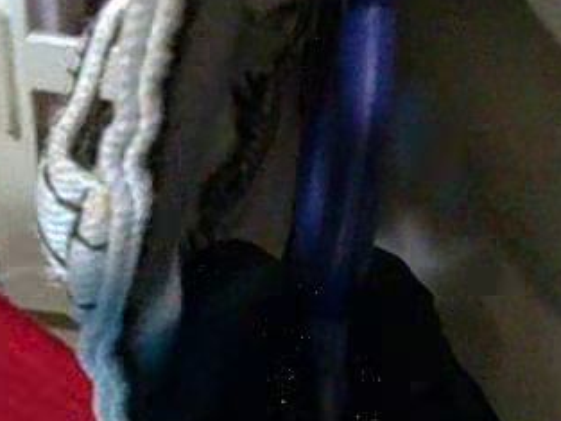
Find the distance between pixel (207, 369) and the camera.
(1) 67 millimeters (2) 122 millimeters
(1)
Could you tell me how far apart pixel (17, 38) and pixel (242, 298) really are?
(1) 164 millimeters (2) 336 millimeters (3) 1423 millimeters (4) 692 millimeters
(4)
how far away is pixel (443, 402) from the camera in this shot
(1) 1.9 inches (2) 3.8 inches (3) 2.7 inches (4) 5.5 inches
(3)
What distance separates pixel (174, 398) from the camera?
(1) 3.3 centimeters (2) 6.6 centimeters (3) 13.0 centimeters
(2)
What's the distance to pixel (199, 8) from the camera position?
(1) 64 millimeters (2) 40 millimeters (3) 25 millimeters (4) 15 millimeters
(1)
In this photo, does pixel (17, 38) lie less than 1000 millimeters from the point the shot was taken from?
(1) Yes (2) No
(1)
